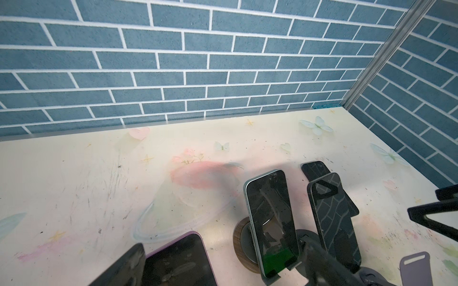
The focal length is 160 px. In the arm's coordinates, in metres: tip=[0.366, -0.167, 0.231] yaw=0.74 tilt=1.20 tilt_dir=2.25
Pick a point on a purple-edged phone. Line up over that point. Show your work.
Purple-edged phone: pixel (177, 265)
Going straight down, the gripper lands at: (206, 278)
Offset right in the image ≈ -0.033 m
Offset up in the image ≈ 0.008 m
Image right, in the arm's axes = (cos(yaw), sin(yaw)) = (cos(0.74), sin(0.74)) = (0.738, 0.674)
Image up, in the arm's axes = (-sin(yaw), cos(yaw)) = (-0.674, 0.738)
Move = offset right × image right + offset up × image up = -0.033 × (0.738, 0.674) + 0.008 × (-0.674, 0.738) = (-0.030, -0.016) m
New position = tip + move = (0.366, -0.167) + (-0.030, -0.016) = (0.336, -0.183) m
Length of the move = √((-0.030)² + (-0.016)²) = 0.034 m
Lined up before moving (within 0.02 m)? 0.034 ≥ 0.02, so no
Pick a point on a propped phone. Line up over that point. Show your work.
Propped phone: pixel (326, 196)
Going straight down, the gripper lands at: (206, 278)
Offset right in the image ≈ 0.179 m
Offset up in the image ≈ 0.095 m
Image right, in the arm's axes = (cos(yaw), sin(yaw)) = (cos(0.74), sin(0.74)) = (0.738, 0.674)
Image up, in the arm's axes = (-sin(yaw), cos(yaw)) = (-0.674, 0.738)
Move = offset right × image right + offset up × image up = 0.179 × (0.738, 0.674) + 0.095 × (-0.674, 0.738) = (0.068, 0.191) m
New position = tip + move = (0.366, -0.167) + (0.068, 0.191) = (0.434, 0.024) m
Length of the move = √(0.068² + 0.191²) = 0.203 m
Lined up before moving (within 0.02 m)? 0.203 ≥ 0.02, so no
